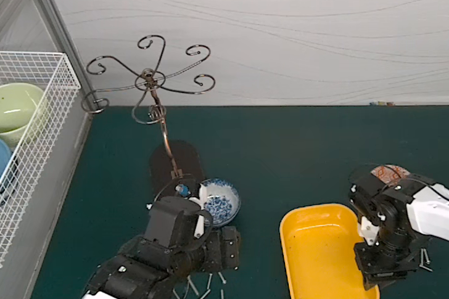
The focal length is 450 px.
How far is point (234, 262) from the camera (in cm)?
72.4
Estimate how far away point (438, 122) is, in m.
1.205
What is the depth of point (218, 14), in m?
1.066
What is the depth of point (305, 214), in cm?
94.6
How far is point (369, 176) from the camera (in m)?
0.774
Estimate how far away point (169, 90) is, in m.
0.821
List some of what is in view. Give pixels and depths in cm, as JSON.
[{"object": "silver screw on mat", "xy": [208, 287], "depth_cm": 90.6}, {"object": "blue white floral bowl", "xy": [222, 200], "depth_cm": 102.7}, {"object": "metal mug tree stand", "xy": [152, 81], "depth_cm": 84.0}]
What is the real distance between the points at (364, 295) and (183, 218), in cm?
45.0
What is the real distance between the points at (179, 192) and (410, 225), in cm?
35.2
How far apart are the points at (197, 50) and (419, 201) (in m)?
0.505
